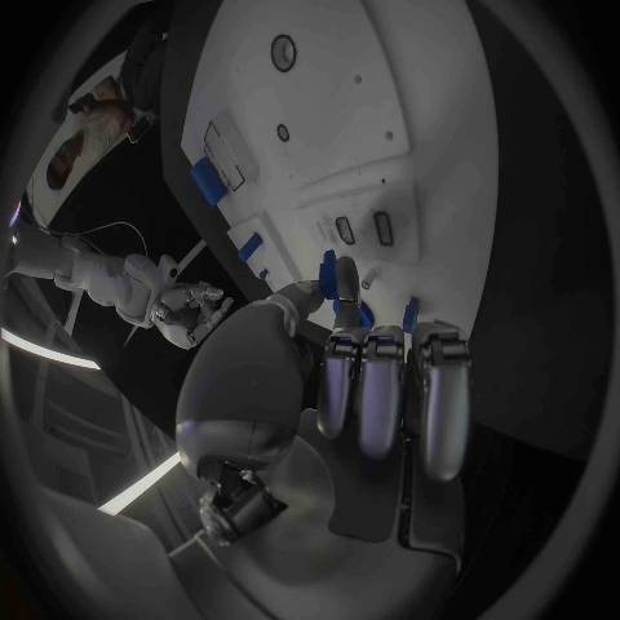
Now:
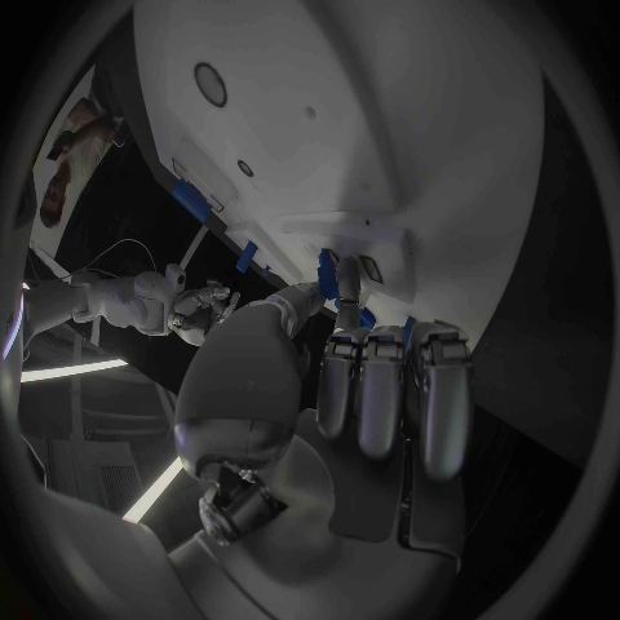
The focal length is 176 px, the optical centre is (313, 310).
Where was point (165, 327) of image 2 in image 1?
[147, 318]
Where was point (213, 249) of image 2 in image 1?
[202, 272]
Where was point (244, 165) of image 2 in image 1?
[283, 129]
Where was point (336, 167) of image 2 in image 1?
[368, 121]
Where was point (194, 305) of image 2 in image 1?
[183, 300]
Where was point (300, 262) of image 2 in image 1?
[303, 257]
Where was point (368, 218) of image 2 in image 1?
[384, 177]
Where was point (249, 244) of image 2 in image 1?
[254, 236]
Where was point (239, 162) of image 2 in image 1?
[279, 126]
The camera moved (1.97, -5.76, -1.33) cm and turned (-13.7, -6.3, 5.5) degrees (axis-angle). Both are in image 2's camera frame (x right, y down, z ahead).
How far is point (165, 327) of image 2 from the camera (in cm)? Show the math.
Match in image 1: (147, 318)
Lens distortion: too large to triangulate
Depth ≈ 32.5 cm
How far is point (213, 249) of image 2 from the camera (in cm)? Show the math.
Match in image 1: (202, 272)
Lens distortion: too large to triangulate
Depth ≈ 102.3 cm
